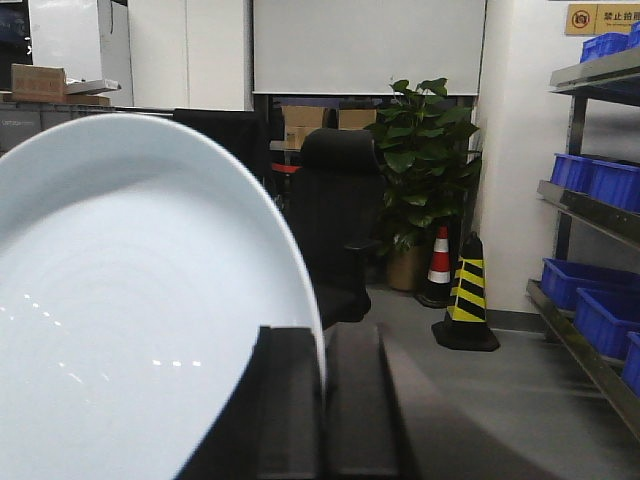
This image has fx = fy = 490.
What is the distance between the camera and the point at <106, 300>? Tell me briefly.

0.17 m.

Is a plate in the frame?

yes

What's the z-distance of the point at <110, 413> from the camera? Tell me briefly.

Estimated at 0.16 m.

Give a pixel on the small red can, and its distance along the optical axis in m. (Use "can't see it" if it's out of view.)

can't see it

